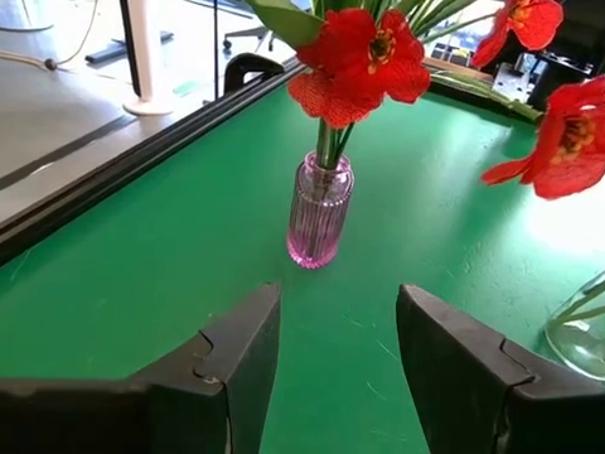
1. Order the pink vase and the red blossom sprays by distance to the camera: which is closest?
the red blossom sprays
2. The pink vase: how wide?
about 0.042 m
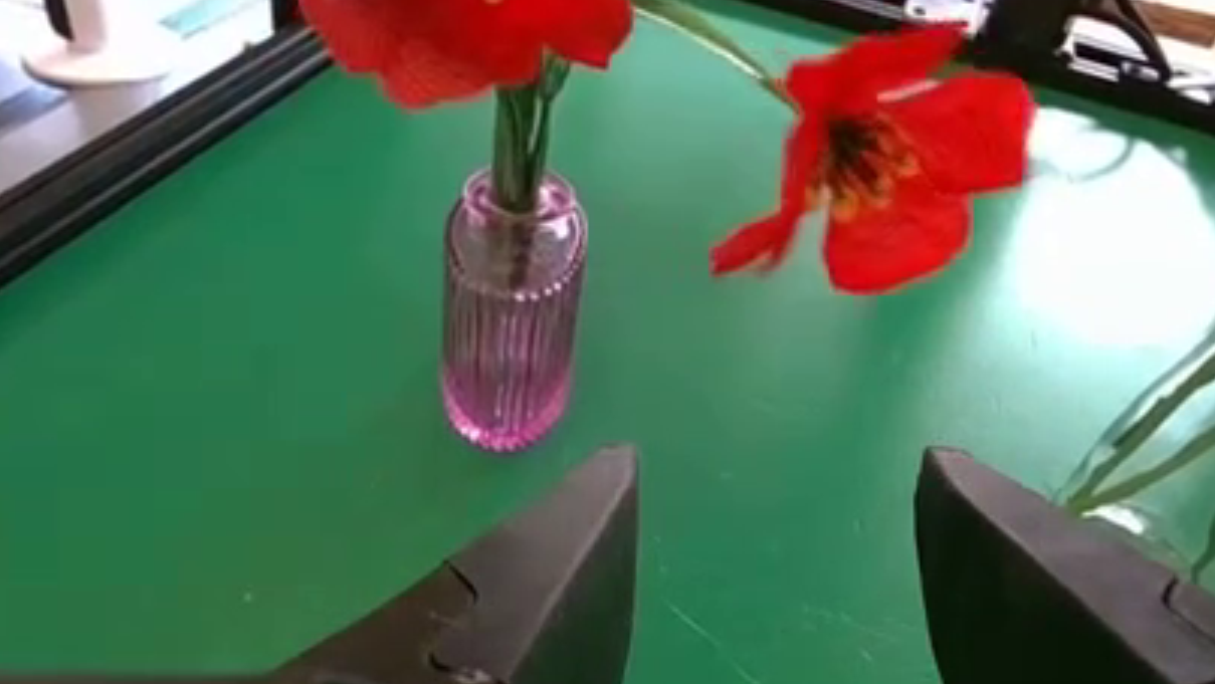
3. Order the black frame rail and the small ribbed pink vase by distance to the camera: which is closest?
the small ribbed pink vase
4. The small ribbed pink vase: how wide?
about 0.041 m
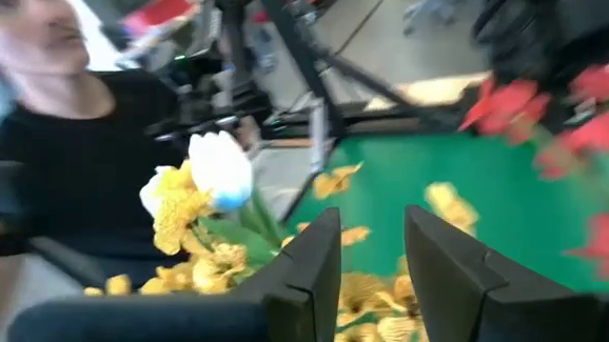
5. The white tulip buds: how wide?
about 0.035 m
